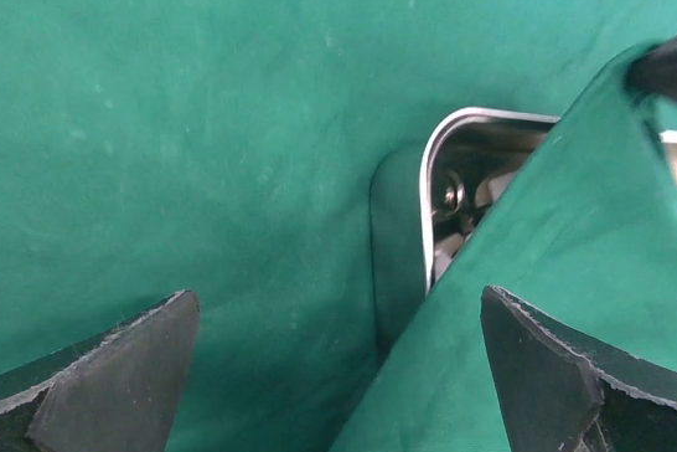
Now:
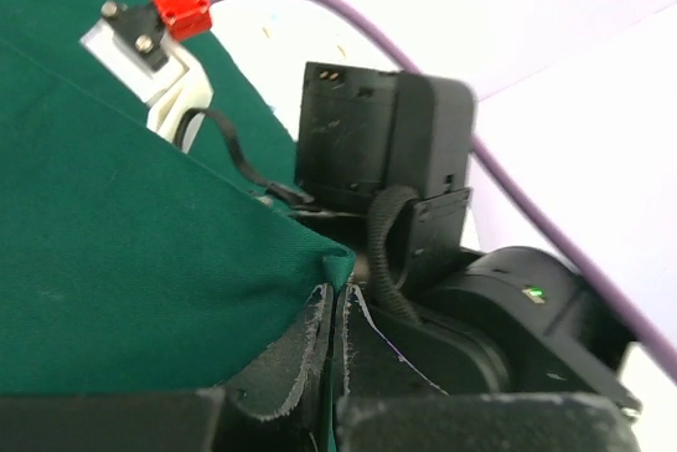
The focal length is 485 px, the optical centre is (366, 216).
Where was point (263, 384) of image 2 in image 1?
on the gripper
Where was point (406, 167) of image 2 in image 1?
out of view
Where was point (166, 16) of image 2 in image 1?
moved
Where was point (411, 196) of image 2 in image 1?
out of view
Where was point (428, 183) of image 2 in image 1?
out of view
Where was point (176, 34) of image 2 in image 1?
moved
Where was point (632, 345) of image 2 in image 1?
out of view
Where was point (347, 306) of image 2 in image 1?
on the gripper
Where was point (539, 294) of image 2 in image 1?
out of view
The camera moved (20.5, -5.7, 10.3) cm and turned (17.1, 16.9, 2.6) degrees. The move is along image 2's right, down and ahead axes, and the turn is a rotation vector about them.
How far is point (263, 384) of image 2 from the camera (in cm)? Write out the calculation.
Same point in image 1: it moves with the camera, so can't triangulate
Estimated depth ≈ 7.9 cm
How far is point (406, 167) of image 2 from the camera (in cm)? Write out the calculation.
Same point in image 1: out of view, so can't triangulate
Estimated depth ≈ 17.3 cm
